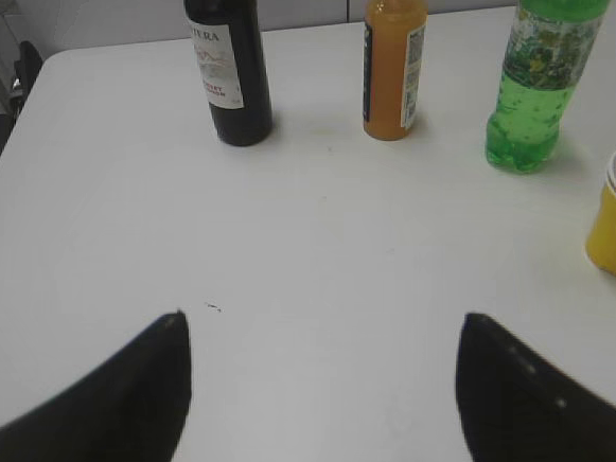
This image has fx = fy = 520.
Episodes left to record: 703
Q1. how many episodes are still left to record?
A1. There are 703 episodes left to record.

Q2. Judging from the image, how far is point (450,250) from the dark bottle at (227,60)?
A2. 248mm

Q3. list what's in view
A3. dark wine bottle, brown bottle, green bottle, part of a yellow object, white table, dark gripper fingers

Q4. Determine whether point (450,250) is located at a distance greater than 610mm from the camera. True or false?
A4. false

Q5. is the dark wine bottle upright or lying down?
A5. The dark wine bottle is standing upright.

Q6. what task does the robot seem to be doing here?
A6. It's probably a tabletop pick-and-place task, but nothing is being held, so the exact task isn't clear.

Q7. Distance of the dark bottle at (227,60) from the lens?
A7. 446mm

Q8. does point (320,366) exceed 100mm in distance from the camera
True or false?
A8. true

